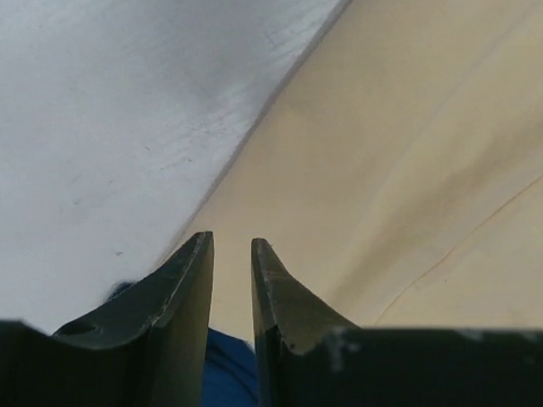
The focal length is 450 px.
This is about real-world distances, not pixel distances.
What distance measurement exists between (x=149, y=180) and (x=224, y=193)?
35mm

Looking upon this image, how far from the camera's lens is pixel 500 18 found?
0.555ft

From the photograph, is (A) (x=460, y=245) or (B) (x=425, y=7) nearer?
(B) (x=425, y=7)

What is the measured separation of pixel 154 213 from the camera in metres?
0.212

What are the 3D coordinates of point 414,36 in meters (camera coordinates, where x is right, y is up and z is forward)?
(0.054, 0.064, 0.171)

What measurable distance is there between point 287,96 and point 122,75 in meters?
0.066

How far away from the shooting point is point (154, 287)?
0.095 m

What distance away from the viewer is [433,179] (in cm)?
21.2

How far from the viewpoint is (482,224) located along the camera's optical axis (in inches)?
9.10

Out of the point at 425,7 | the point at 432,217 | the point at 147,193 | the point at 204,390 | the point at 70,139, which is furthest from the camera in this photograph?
the point at 204,390

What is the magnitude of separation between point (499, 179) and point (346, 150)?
0.077 m

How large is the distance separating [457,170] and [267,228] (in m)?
0.093

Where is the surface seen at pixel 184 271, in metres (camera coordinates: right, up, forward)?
(-0.021, -0.016, 0.106)

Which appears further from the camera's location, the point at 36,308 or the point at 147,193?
the point at 36,308

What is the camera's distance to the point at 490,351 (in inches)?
1.33

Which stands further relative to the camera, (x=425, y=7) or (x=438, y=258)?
(x=438, y=258)

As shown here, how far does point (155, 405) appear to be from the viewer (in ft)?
0.213

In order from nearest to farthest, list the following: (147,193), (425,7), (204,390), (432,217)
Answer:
1. (425,7)
2. (147,193)
3. (432,217)
4. (204,390)

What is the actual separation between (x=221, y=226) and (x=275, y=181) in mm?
37

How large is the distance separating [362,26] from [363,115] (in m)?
0.037

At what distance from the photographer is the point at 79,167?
194 millimetres

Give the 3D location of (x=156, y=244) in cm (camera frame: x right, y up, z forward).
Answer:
(-5.8, -2.1, 22.3)

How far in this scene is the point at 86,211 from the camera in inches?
8.19
